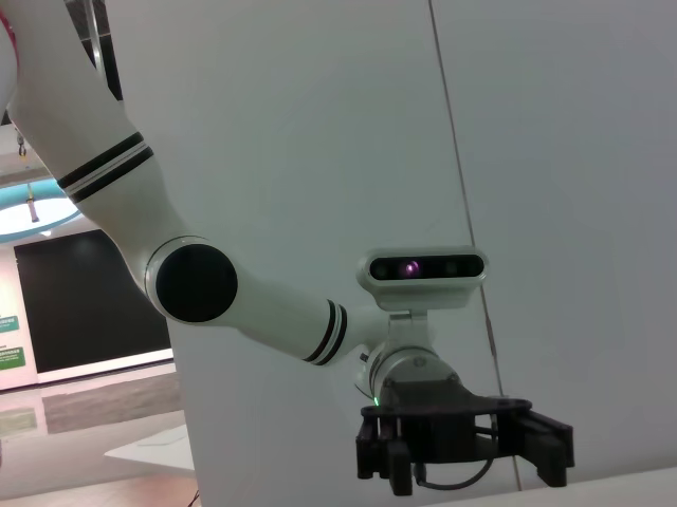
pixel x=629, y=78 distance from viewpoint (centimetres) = 76
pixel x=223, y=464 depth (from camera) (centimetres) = 82
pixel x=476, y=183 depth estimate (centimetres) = 78
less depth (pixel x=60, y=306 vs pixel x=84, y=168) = pixel x=84, y=168
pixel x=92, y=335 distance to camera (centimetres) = 384
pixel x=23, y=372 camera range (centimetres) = 393
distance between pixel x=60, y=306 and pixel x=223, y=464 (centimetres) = 342
